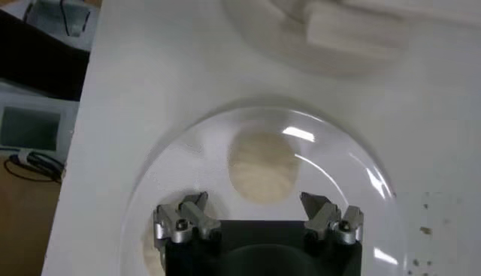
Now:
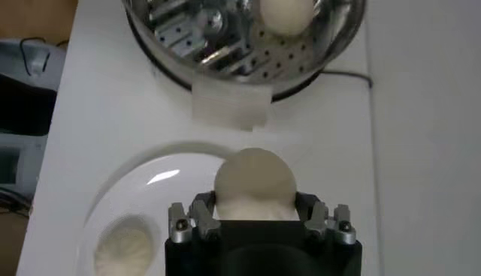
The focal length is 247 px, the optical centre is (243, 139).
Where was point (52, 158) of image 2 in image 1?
[89, 107]
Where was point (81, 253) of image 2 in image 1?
[126, 236]
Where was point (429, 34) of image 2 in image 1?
out of view
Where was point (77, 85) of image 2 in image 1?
[121, 13]
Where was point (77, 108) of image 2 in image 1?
[122, 43]
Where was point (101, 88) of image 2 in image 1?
[153, 17]
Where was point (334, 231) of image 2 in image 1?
on the gripper
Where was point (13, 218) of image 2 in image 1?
[54, 187]
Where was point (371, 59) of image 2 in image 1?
out of view
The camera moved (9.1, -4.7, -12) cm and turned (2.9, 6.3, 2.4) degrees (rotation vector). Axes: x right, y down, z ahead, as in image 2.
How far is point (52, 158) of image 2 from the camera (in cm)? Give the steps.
Same point in image 1: (89, 107)
Lens distortion: small
Corrected for the turn = (89, 107) rotated by (-2.9, -6.3, -2.4) degrees = (48, 125)
Parallax in y = 125 - 158 = -33 px
Pixels from centre = 125 - 139 = -14 px
Depth = (focal length * move down - pixels from centre * move ahead) / parallax = (247 * (-4.7) - (-14) * (-12)) / (-33) = (-1160.9 - 168) / (-33) = -1328.9 / (-33) = 40.3 cm
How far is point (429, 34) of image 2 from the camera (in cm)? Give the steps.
Same point in image 1: out of view, so can't triangulate
Depth ≈ 40.3 cm
